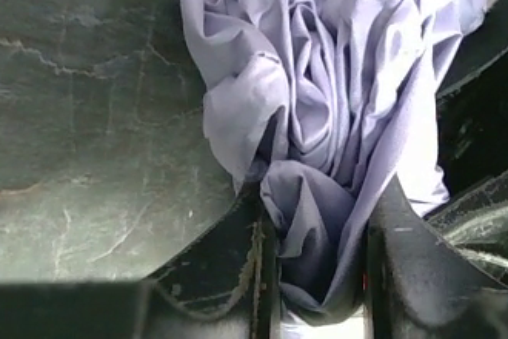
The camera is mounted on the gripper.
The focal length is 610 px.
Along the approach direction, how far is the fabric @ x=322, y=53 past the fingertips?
0.3 inches
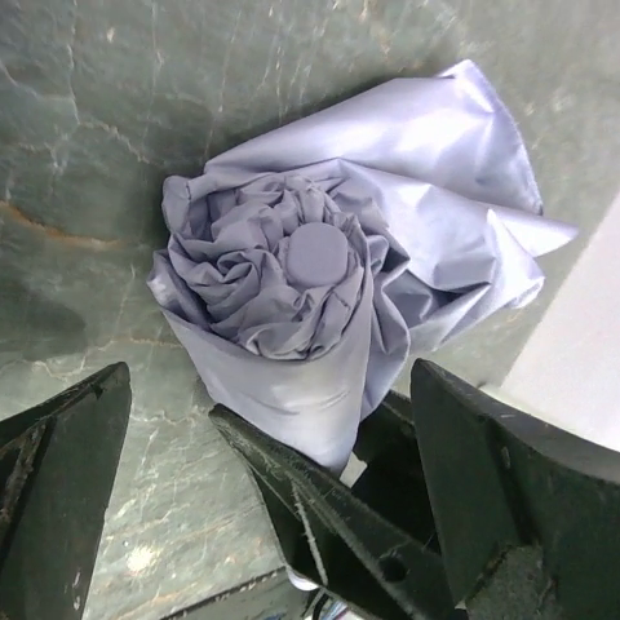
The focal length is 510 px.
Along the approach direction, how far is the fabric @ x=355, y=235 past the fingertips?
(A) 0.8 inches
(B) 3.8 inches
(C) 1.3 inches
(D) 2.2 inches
C
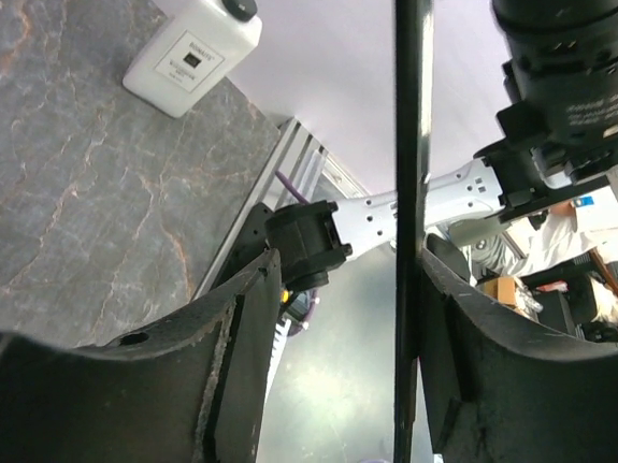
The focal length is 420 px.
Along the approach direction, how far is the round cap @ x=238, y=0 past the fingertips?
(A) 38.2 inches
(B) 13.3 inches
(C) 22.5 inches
B
